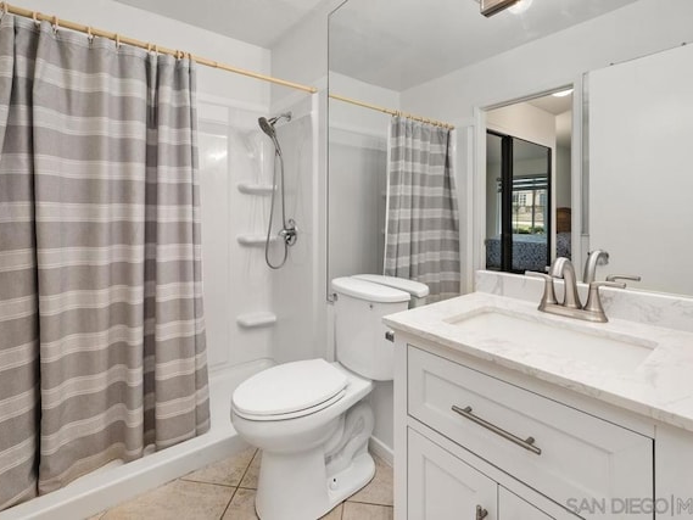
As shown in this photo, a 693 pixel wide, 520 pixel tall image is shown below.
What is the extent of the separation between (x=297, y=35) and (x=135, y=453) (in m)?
2.39

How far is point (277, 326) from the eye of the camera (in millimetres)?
2400

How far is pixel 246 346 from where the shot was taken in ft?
7.74

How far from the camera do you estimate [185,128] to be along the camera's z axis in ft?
5.28

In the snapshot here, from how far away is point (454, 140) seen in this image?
4.71 feet

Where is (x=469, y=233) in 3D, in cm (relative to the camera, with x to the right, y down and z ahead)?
(48, -11, 142)

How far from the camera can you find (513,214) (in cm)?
128

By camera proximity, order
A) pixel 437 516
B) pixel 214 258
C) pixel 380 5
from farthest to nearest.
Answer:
pixel 214 258
pixel 380 5
pixel 437 516

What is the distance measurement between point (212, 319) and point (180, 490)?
3.16 feet

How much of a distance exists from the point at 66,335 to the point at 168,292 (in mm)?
412

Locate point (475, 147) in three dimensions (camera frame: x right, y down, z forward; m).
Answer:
(0.49, -0.43, 1.38)

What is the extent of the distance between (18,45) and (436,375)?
187 centimetres

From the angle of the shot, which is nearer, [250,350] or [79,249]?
[79,249]

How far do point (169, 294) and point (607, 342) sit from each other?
162 cm

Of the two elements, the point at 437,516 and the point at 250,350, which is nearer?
the point at 437,516

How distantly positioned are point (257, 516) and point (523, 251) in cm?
143

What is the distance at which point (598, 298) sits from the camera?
1.03 metres

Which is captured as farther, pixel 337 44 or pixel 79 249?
pixel 337 44

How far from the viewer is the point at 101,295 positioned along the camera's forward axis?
1448 mm

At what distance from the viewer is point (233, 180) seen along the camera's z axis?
2.25 metres

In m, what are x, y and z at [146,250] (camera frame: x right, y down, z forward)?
(-0.93, -0.05, 1.60)

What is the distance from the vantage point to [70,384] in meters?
1.41

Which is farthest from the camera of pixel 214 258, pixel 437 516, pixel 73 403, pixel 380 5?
pixel 214 258
